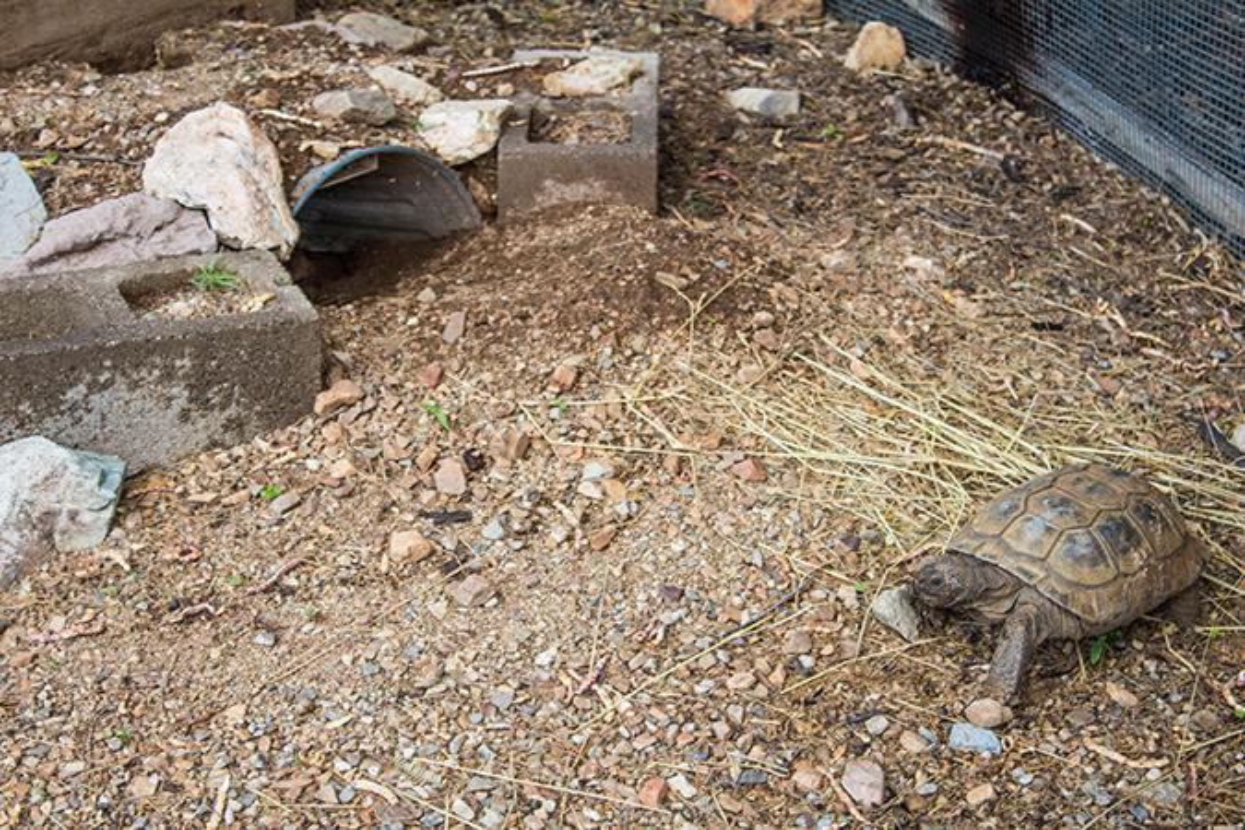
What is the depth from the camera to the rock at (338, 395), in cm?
469.1
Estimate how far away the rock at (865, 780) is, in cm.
356.6
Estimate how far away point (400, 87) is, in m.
5.871
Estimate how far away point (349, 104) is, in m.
5.648
